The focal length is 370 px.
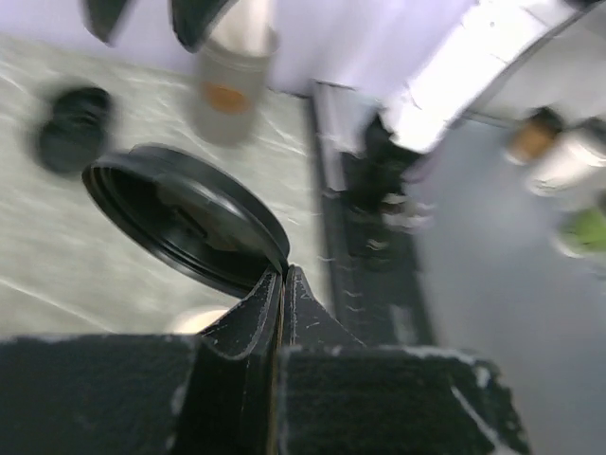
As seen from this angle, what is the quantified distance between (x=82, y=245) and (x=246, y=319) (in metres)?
0.398

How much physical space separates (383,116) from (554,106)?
70.7cm

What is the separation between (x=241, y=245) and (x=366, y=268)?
1.213 ft

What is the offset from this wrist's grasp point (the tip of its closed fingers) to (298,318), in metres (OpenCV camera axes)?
(0.005, 0.004, -0.059)

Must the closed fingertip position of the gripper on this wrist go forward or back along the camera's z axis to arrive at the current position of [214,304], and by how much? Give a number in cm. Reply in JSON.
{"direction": "forward", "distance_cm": 27.4}

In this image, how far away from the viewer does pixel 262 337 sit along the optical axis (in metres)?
0.078

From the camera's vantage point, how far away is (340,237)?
0.529 m

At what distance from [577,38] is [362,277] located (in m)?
0.730

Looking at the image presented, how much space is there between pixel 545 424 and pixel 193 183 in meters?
0.553

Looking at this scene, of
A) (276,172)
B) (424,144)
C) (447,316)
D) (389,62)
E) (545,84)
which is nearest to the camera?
(424,144)

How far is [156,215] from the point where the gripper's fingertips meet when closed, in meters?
0.068

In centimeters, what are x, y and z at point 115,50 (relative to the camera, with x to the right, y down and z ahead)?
(-30.6, -29.5, 60.4)

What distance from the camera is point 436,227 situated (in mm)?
603

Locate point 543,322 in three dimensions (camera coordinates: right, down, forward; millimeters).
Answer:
(371, 142, 562)

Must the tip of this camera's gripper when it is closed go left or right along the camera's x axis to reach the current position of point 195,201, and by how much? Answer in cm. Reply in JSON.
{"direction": "left", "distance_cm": 3.0}

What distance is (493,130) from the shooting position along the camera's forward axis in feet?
2.775

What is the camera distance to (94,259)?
40.9 centimetres

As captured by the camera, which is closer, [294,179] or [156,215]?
[156,215]

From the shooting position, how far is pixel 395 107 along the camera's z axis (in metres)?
0.444

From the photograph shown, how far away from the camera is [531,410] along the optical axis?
0.469 metres

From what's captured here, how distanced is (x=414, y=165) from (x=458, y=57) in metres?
0.137

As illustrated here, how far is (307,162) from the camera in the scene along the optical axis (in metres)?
0.598

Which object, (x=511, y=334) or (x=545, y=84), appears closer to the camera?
(x=511, y=334)

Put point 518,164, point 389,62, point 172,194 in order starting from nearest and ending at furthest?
point 172,194, point 389,62, point 518,164

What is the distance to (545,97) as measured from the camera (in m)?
0.880

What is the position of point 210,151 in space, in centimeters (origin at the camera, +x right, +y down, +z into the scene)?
(-13.5, -11.6, 54.8)

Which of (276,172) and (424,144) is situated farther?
(276,172)
